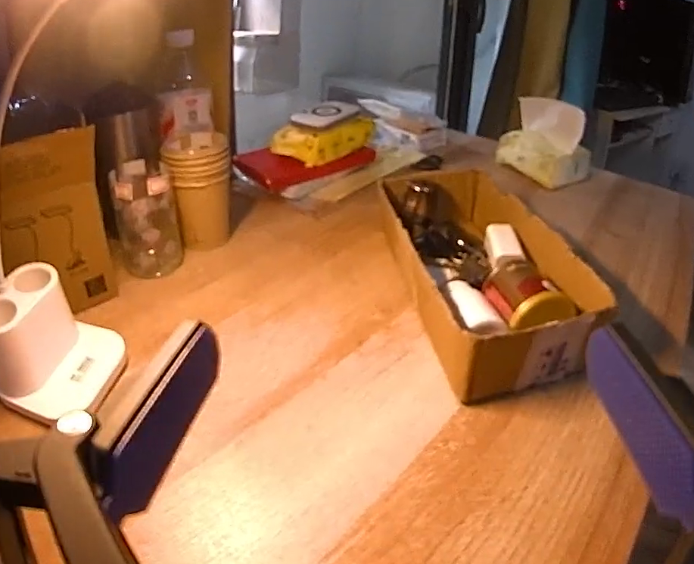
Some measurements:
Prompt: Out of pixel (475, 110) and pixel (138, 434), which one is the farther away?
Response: pixel (475, 110)

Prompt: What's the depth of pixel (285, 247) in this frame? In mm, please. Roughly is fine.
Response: ~496 mm

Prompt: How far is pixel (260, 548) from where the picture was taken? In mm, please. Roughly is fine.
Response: ~226 mm

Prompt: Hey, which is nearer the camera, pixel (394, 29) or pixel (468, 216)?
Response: pixel (468, 216)

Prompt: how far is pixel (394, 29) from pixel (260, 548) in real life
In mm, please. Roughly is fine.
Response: ~2626 mm

